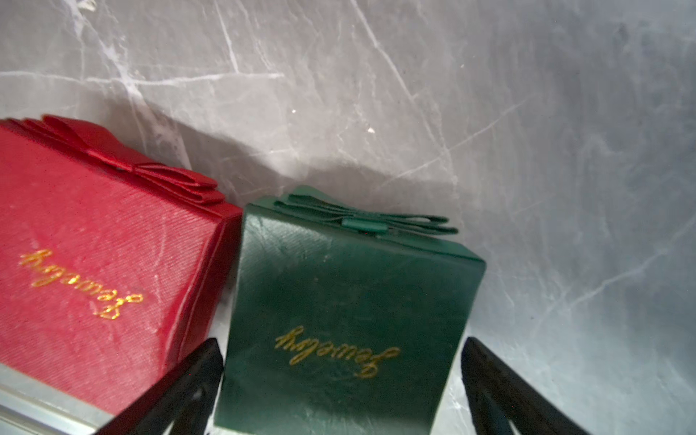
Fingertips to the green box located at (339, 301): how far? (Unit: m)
0.025 metres away.

